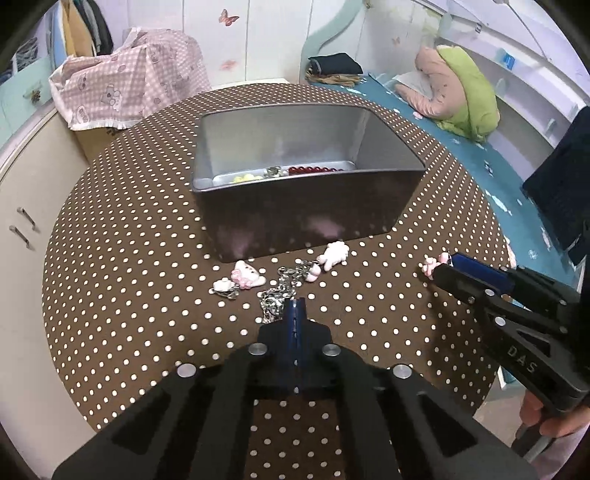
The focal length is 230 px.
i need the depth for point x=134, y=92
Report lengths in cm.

around 50.3cm

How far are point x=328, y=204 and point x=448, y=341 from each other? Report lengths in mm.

around 135mm

